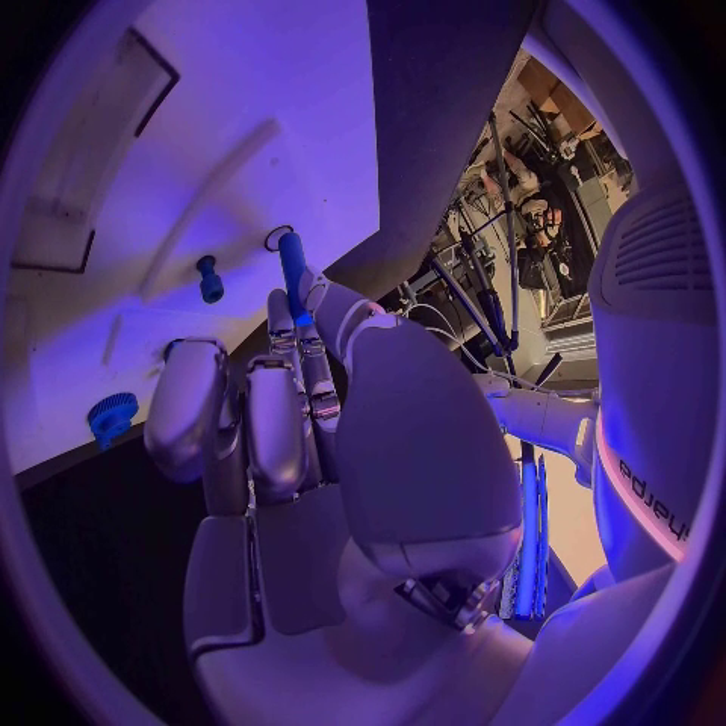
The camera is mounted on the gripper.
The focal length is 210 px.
Please report the distance between the lens and pixel (277,248). In mm, please. A rough figure will do. Just the number.
135

Pixel (322,185) is how far from the camera in mm? A rough figure will do. Just the number.
115

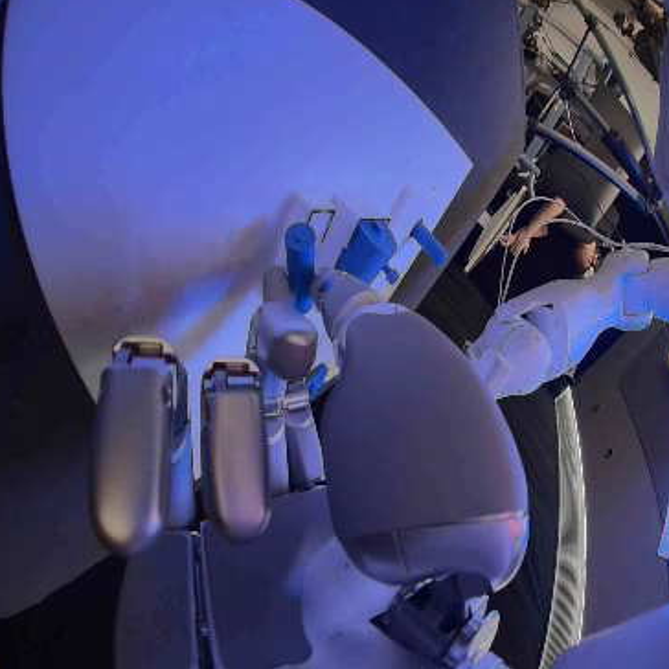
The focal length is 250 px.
Please report the distance between the lens and pixel (508,127). In mm, please. A rough figure will do. Just the number.
284

Pixel (142,184) is how far from the camera in mm? A rough figure will do. Just the number.
61

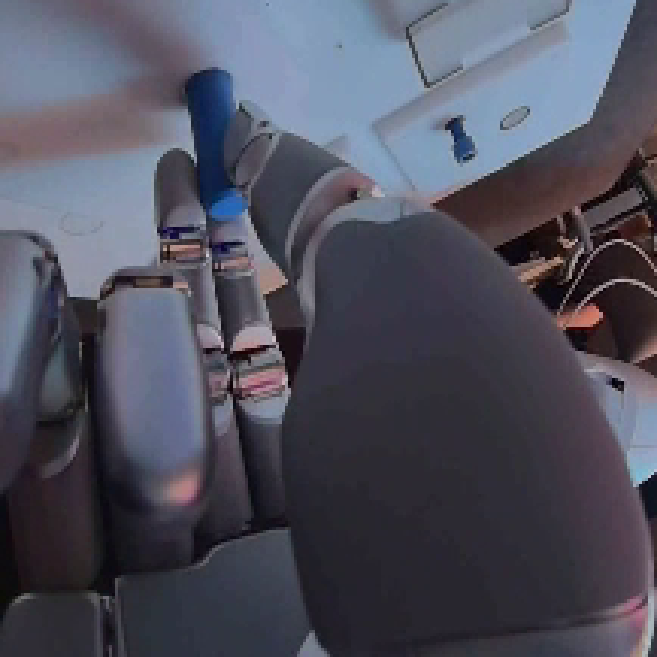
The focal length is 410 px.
Please report the distance between the lens and pixel (546,62). In mm, please. A rough figure will do. Just the number.
190

The small blue peg seen at (210,122) is how far from the camera in mm? A rough figure will do. Just the number.
118

